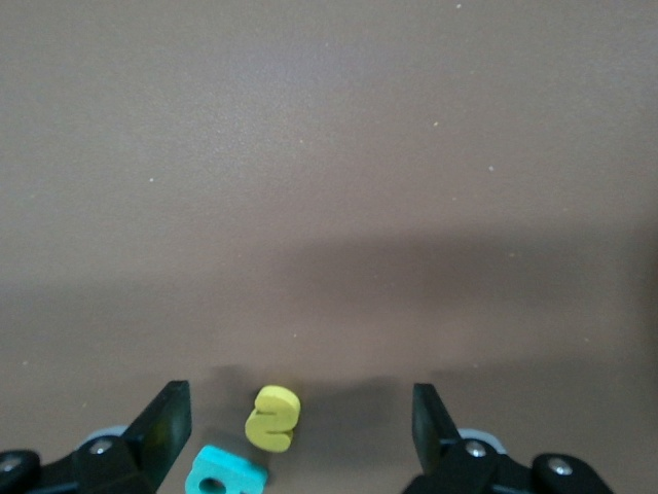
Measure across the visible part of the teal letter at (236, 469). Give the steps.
Actual span ~ 3.1 cm
Edge pixels: (190, 469), (263, 469)
Span in the image = 263 - 190 = 73 px
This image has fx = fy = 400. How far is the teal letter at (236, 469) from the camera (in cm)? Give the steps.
Depth = focal length * actual span / span in the image = 400 * 3.1 / 73 = 17.0 cm
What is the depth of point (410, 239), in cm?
15.5
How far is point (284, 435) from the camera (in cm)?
16.2
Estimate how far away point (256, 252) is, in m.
0.161
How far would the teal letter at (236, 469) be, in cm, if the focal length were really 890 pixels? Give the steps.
Depth = focal length * actual span / span in the image = 890 * 3.1 / 73 = 37.8 cm
